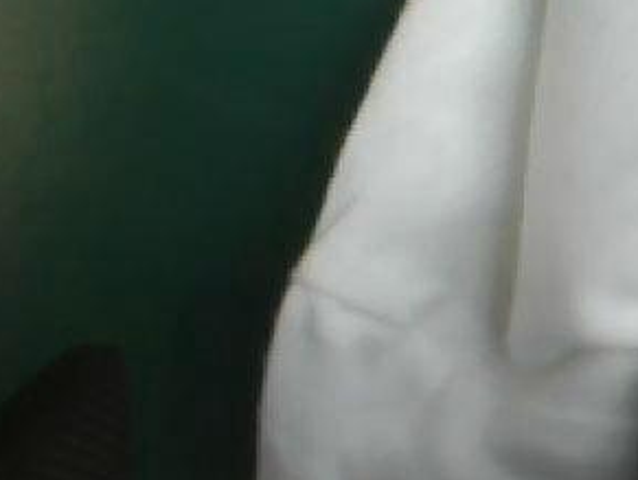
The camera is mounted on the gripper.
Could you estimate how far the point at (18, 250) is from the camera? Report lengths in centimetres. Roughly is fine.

Its depth is about 13 cm.

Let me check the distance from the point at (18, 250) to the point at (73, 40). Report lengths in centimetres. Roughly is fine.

Just about 3 cm.

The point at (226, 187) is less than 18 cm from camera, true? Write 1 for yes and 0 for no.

1

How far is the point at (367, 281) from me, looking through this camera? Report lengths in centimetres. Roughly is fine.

13 cm, roughly.

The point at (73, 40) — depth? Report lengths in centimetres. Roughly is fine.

It's 13 cm away.

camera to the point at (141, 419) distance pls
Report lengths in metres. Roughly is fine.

0.14 m from the camera.

